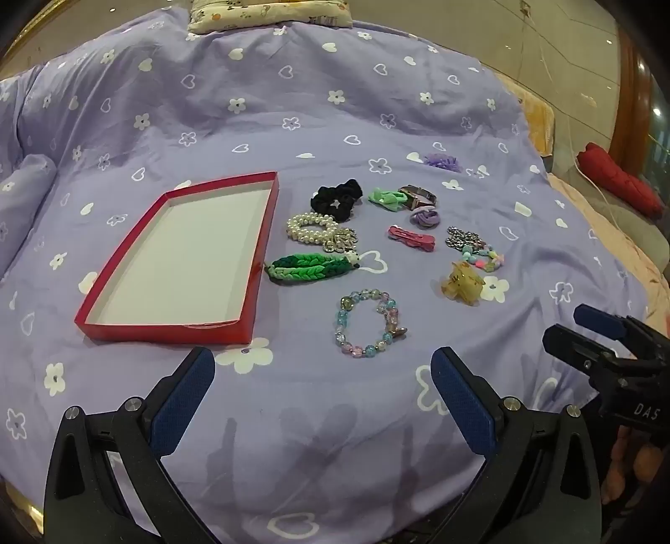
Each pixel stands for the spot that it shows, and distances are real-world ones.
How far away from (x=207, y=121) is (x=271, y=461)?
636 millimetres

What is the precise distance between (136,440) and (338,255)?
0.829 ft

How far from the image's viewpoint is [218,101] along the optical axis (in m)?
0.468

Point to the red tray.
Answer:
(268, 226)

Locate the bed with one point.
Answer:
(335, 125)

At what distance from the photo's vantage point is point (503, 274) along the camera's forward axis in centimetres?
24.0

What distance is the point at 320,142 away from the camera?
1.662 ft

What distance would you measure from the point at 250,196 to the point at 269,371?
0.991 feet

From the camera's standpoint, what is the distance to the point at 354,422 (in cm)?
13.8

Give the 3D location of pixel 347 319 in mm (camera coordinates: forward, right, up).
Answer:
(210, 20, -37)

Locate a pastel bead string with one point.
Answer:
(485,255)

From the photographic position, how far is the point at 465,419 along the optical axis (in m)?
0.071

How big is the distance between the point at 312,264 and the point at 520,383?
0.232 metres

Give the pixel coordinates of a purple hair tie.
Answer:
(425, 218)

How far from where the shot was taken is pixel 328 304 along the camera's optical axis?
22.4 cm

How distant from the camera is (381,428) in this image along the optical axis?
136mm

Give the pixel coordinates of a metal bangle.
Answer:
(421, 195)

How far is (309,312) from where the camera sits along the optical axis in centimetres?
21.7

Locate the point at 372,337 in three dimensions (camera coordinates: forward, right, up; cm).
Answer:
(19.4, 3.8, -4.9)

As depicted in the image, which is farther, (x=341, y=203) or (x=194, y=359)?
(x=341, y=203)

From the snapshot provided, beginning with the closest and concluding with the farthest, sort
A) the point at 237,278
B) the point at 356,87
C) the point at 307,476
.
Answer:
the point at 307,476
the point at 237,278
the point at 356,87

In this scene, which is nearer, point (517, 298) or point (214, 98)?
point (517, 298)
